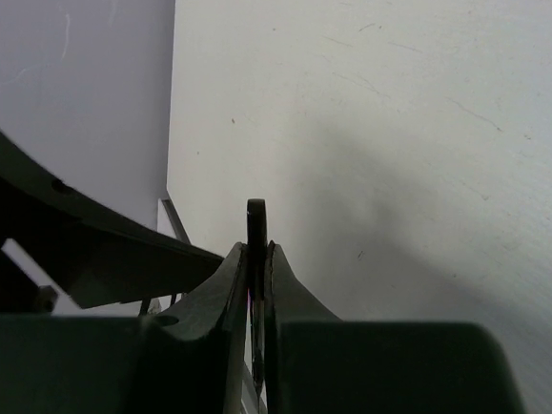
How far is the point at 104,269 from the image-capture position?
16.0cm

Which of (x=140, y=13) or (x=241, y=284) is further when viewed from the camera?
(x=140, y=13)

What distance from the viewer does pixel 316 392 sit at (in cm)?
3.0

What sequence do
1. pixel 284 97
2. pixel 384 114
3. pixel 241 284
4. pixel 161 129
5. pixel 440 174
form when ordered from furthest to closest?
pixel 161 129, pixel 284 97, pixel 384 114, pixel 440 174, pixel 241 284

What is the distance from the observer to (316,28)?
223 millimetres

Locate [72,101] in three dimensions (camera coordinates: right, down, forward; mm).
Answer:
(-299, -155, 547)

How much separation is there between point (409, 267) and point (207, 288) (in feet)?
0.358

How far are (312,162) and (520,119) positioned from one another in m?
0.128

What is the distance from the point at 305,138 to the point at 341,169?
1.68 inches

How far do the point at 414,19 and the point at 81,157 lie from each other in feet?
1.869

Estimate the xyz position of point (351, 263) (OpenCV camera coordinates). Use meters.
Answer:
(0.042, 0.032, 0.209)

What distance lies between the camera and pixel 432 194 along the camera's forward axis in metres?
0.157

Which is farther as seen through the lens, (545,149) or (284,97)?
(284,97)

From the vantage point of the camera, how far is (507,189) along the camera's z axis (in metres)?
0.129

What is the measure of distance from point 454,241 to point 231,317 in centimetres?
10.8

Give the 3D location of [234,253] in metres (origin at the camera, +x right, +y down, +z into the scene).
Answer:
(-0.015, 0.016, 0.130)

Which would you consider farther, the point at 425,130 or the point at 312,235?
the point at 312,235

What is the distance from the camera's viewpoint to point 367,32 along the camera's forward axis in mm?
185

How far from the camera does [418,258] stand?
166 mm

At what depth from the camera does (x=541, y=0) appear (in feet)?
0.382

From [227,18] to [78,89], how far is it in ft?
1.019

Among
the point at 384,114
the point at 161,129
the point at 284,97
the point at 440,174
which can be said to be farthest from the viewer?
the point at 161,129

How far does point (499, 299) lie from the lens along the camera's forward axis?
0.134m
